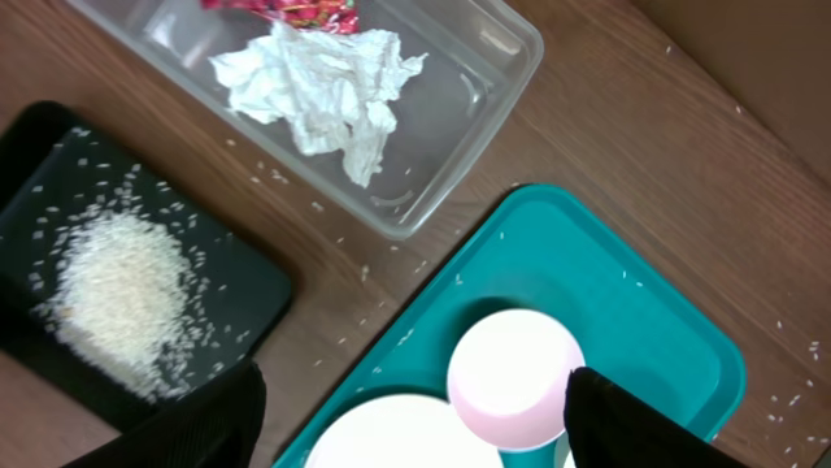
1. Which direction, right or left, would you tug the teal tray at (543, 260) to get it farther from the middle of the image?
right
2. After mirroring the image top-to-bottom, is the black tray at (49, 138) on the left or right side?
left
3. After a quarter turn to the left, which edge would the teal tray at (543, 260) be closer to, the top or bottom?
top
